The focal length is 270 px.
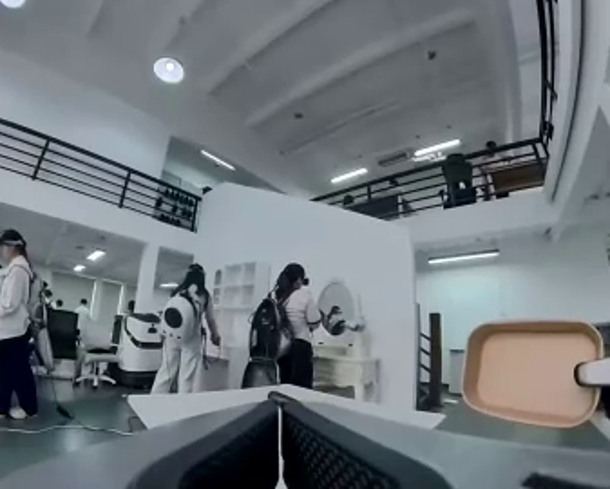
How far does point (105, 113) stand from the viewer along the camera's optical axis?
3.906 metres

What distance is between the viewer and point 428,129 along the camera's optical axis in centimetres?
667.3

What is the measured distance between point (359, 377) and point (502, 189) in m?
3.471

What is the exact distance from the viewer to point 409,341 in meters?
2.320

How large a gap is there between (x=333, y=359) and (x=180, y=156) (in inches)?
248.18

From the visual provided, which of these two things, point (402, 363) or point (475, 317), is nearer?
point (402, 363)

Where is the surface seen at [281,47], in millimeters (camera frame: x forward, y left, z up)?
(4864, 384, 3915)

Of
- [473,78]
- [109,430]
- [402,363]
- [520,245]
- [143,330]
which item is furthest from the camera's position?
[473,78]

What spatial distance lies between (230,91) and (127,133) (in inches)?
102.61

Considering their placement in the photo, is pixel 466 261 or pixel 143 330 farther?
pixel 466 261

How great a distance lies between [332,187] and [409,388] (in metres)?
7.269

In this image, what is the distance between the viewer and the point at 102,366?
284.7 cm

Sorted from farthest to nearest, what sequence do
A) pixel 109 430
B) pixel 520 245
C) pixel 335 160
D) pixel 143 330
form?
pixel 335 160, pixel 520 245, pixel 143 330, pixel 109 430

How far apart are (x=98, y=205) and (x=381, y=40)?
5.828 meters

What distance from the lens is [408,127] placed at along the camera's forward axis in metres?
6.676

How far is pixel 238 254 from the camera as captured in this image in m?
3.985

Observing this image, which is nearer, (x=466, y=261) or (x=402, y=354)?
(x=402, y=354)

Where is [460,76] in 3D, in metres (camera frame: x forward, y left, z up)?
(5.113, -3.363, 3.600)

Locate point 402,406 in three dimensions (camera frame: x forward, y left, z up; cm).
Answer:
(214.7, -90.0, -141.7)

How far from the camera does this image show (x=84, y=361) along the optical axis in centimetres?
254.1

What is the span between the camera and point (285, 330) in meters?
1.807

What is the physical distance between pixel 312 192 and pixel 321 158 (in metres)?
1.154

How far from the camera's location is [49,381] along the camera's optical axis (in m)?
2.272
